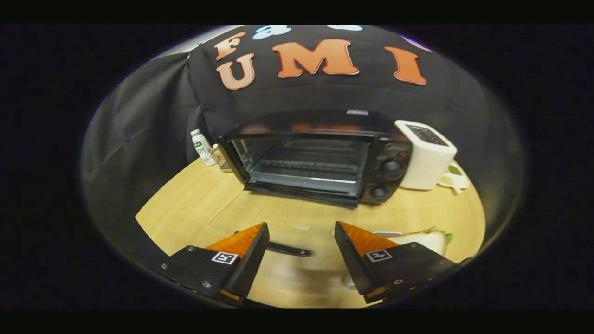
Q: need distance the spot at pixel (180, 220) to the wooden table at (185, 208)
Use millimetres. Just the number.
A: 58
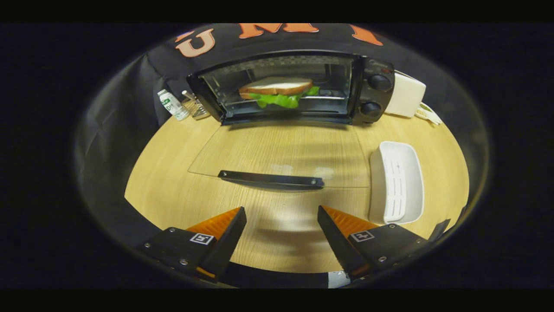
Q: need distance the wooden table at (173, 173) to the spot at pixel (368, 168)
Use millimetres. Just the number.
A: 465
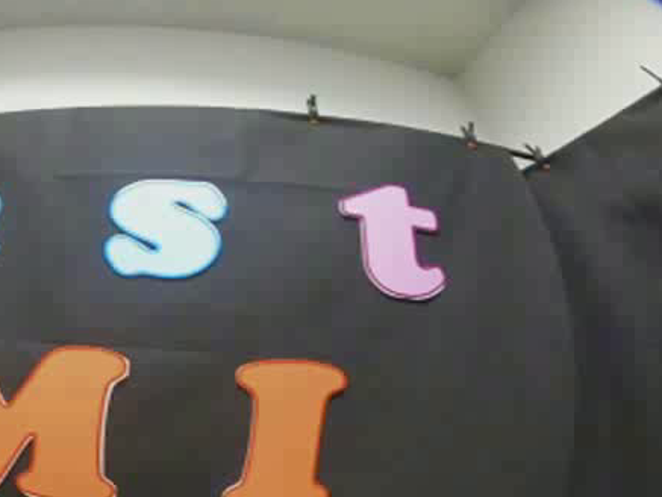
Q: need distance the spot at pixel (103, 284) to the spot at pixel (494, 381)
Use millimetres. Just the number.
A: 838
